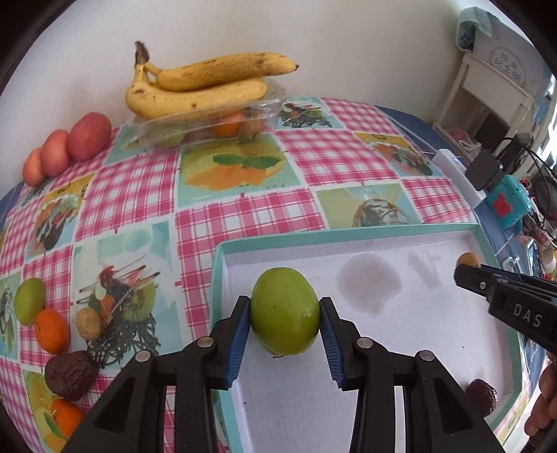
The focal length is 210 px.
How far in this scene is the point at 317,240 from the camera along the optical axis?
0.153 meters

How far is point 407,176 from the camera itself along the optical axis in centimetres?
22.5

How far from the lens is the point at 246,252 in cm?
14.3

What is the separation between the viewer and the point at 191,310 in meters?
0.133

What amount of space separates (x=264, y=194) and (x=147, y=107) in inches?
6.16

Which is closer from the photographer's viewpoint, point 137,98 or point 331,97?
point 137,98

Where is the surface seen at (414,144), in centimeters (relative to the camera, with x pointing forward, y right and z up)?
(30.0, 23.8, 18.1)

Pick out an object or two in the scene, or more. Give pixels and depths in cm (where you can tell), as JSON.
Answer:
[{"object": "green round fruit", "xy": [284, 310], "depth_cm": 9.7}, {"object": "dark wrinkled fruit", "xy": [482, 396]}]

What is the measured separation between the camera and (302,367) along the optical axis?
0.395 ft

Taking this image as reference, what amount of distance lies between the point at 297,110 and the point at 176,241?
278 millimetres

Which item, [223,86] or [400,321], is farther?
[223,86]

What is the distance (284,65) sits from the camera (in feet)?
0.634

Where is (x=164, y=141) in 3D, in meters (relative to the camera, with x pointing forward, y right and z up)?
(0.194, -0.132, 0.117)

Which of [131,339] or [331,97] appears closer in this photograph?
[131,339]

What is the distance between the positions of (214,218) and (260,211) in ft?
0.125

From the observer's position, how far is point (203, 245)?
0.511 ft

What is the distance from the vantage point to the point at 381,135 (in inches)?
11.48

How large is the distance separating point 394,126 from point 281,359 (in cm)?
41.6
